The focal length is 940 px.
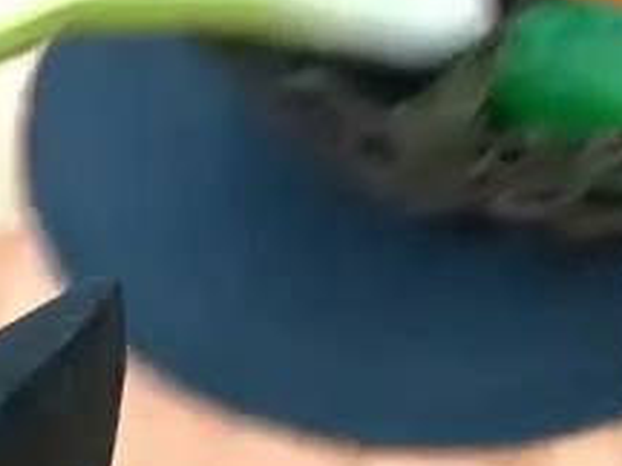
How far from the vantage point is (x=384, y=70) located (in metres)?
0.368

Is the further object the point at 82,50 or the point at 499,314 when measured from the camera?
the point at 82,50

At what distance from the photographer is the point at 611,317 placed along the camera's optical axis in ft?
1.122

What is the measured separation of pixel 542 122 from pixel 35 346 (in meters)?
0.278

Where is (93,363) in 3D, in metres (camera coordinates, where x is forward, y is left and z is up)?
(0.093, 0.021, -0.013)

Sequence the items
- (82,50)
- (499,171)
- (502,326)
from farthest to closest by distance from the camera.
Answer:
(82,50), (502,326), (499,171)

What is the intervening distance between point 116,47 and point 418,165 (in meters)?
0.227

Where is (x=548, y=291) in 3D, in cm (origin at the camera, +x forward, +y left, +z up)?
(35.2, -8.8, -2.1)

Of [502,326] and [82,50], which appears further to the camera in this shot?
[82,50]

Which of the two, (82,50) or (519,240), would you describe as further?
(82,50)

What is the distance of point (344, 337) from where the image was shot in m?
0.351

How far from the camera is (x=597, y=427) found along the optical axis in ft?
1.054

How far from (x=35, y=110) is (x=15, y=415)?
1.294ft

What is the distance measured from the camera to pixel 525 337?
342 mm

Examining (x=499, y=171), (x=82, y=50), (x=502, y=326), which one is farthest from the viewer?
(x=82, y=50)

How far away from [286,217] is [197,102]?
8.4 centimetres

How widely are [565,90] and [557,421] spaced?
11.4cm

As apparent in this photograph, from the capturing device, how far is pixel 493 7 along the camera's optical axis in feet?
1.391

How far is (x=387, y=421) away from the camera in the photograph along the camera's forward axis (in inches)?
13.00

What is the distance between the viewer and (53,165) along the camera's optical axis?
16.66 inches

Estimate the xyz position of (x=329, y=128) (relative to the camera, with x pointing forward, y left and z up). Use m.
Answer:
(0.295, -0.006, 0.034)

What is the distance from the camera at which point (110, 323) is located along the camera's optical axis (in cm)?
9.8

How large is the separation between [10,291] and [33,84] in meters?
0.121
